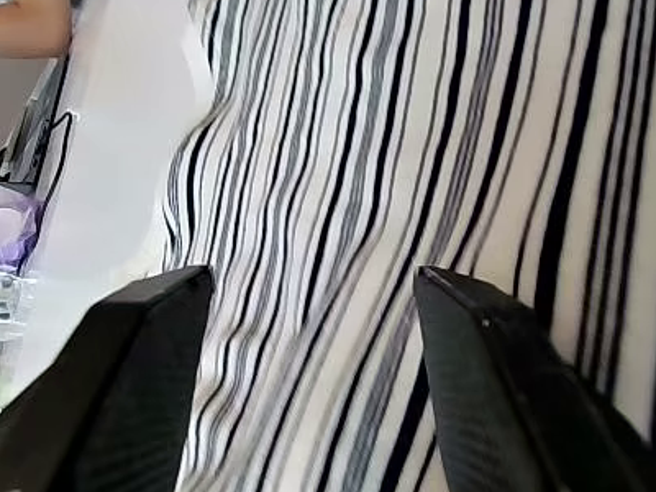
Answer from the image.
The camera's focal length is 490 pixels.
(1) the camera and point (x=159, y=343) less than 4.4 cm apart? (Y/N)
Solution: N
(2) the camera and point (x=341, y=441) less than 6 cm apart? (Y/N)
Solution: N
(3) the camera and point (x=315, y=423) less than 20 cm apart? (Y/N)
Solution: Y
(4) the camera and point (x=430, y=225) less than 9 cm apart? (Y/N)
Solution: N
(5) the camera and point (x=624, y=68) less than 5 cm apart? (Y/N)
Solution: N
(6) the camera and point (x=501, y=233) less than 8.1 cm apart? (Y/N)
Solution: N
